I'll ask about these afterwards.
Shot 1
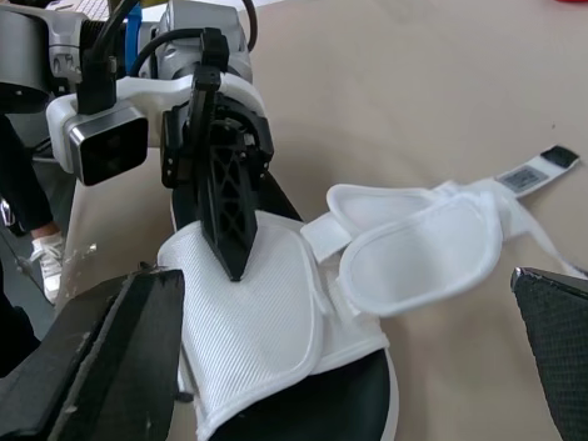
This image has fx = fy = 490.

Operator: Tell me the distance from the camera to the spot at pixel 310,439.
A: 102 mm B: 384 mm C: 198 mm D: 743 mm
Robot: C
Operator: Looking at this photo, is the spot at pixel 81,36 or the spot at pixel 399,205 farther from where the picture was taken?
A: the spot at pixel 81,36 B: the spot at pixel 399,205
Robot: A
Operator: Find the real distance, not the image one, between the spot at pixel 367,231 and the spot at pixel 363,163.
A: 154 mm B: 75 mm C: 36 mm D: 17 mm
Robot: A
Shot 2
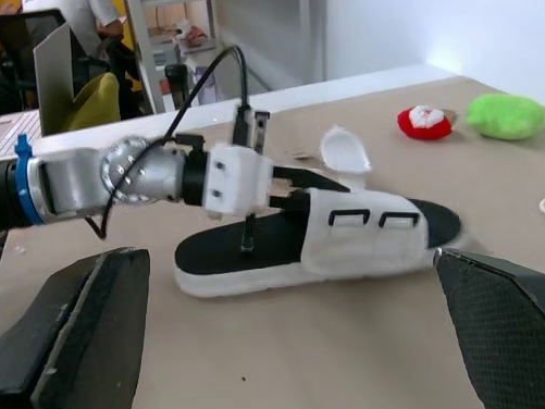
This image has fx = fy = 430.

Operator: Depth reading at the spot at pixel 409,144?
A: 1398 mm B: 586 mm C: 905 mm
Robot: B
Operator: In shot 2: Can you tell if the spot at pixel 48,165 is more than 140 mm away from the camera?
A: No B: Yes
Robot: B
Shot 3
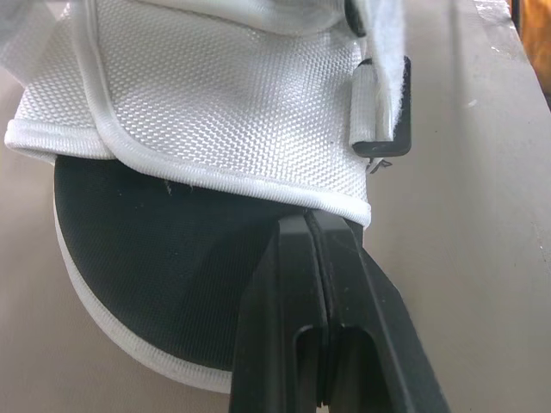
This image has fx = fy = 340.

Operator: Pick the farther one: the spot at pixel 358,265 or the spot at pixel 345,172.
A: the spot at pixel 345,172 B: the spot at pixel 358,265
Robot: A
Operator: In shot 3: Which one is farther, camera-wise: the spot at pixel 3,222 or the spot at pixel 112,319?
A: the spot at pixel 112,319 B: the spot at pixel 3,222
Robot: B
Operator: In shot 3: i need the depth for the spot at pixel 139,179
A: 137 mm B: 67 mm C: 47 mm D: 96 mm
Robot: D
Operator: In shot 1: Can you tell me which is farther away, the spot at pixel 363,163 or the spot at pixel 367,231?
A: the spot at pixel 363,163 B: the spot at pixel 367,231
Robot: A
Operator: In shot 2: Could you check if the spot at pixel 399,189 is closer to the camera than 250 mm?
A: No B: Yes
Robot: A
